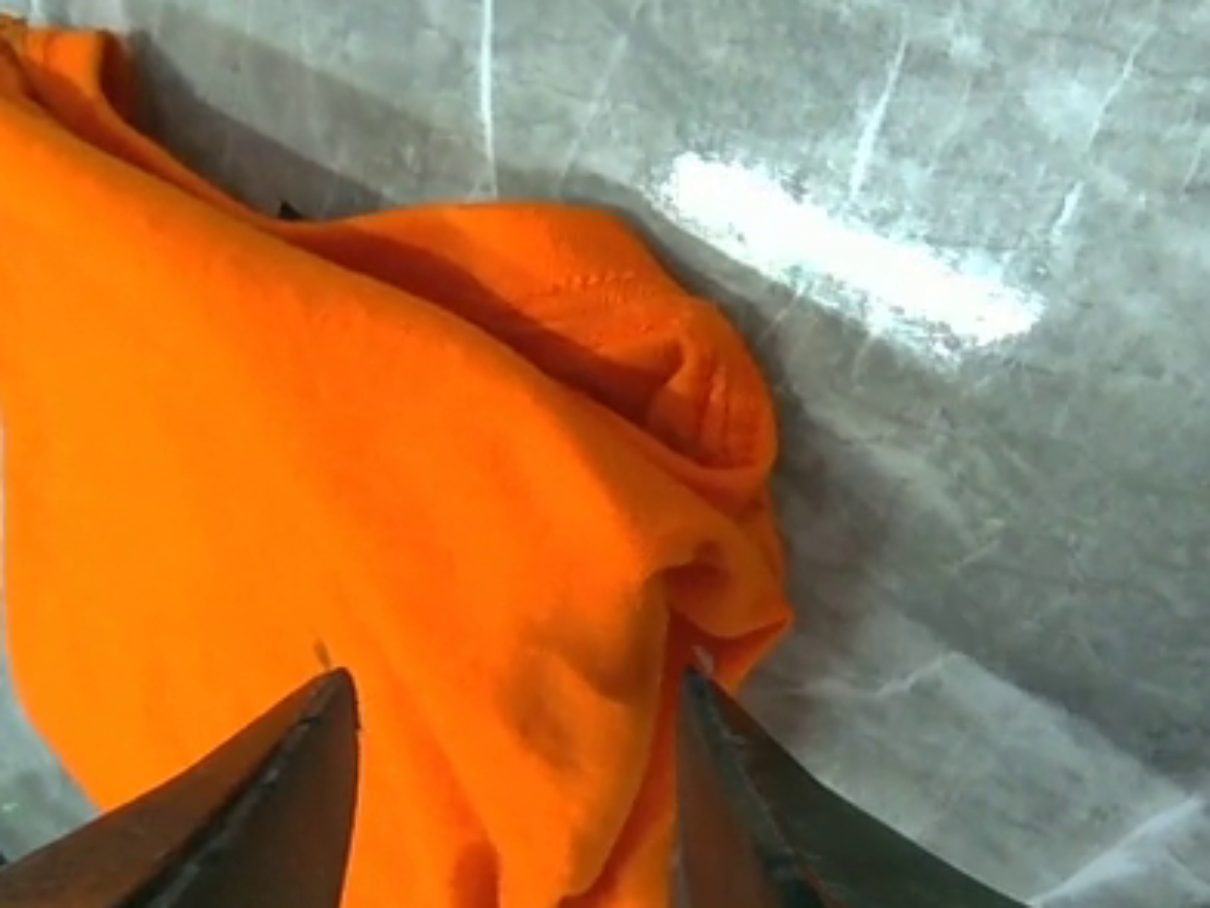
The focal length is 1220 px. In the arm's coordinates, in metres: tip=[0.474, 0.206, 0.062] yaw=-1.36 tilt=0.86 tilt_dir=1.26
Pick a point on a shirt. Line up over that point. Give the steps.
Shirt: pixel (319, 498)
Spot straight below the gripper: (582, 661)
Error right in the image ≈ -0.051 m
Error up in the image ≈ 0.007 m
Image right, in the arm's axes = (cos(yaw), sin(yaw)) = (cos(-1.36), sin(-1.36)) = (0.209, -0.978)
Image up, in the arm's axes = (-sin(yaw), cos(yaw)) = (0.978, 0.209)
Move = error right · image right + error up · image up = -0.051 · (0.209, -0.978) + 0.007 · (0.978, 0.209) = (-0.004, 0.051) m
Target = tip + move = (0.474, 0.206) + (-0.004, 0.051) = (0.470, 0.257) m
Length of the move = √((-0.004)² + 0.051²) = 0.051 m
Lined up before moving (within 0.02 m)? 0.051 ≥ 0.02, so no
